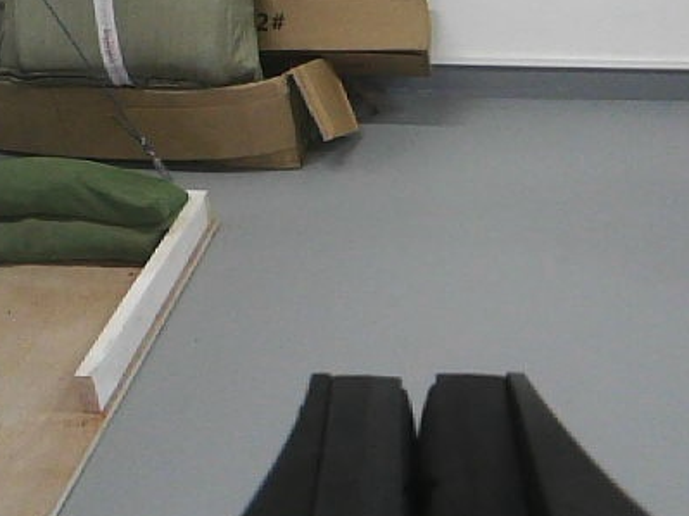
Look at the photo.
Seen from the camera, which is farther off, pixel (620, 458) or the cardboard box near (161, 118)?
Probably the cardboard box near (161, 118).
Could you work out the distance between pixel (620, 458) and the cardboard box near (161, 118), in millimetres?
That's roughly 1406 mm.
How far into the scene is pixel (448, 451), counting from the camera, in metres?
Estimated at 0.117 m.
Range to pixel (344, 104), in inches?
Approximately 93.0 in.
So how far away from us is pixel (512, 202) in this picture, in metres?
2.074 m.
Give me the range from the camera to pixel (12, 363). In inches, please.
63.3 in, roughly.
